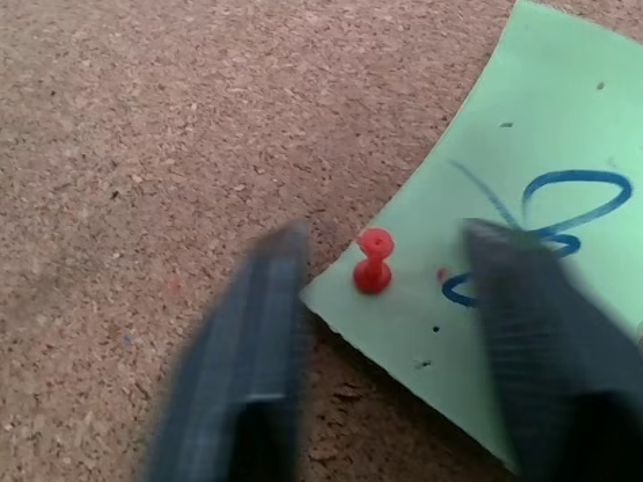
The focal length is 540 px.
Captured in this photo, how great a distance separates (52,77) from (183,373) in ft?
0.368

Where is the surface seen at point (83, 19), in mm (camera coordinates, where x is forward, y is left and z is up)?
(154, 70, 65)

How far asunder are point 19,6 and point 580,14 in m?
0.163

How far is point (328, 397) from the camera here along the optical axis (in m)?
0.094

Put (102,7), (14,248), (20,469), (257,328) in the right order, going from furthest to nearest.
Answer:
(102,7)
(14,248)
(20,469)
(257,328)

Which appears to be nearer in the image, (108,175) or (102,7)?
(108,175)

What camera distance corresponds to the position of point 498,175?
11.1cm

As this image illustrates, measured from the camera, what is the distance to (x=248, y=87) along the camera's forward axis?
0.435 ft

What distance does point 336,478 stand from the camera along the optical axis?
8.7 cm

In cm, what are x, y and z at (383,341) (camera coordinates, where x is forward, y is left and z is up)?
(9.6, -1.1, -1.8)

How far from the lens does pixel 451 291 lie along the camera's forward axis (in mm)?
100

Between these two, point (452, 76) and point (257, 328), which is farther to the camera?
point (452, 76)

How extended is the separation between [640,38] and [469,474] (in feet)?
0.366

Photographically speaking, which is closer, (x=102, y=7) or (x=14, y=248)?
(x=14, y=248)

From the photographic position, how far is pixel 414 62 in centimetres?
13.2

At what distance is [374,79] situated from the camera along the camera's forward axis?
13.0 cm

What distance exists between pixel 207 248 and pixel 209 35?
0.222 ft

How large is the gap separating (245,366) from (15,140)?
0.337 feet

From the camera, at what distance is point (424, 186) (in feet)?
0.367

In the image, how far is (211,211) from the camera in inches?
4.52

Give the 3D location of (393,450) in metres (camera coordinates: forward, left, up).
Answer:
(0.088, -0.012, -0.034)

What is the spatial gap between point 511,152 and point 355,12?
0.202 feet

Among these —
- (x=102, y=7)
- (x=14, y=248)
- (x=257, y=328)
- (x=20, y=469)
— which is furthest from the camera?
(x=102, y=7)
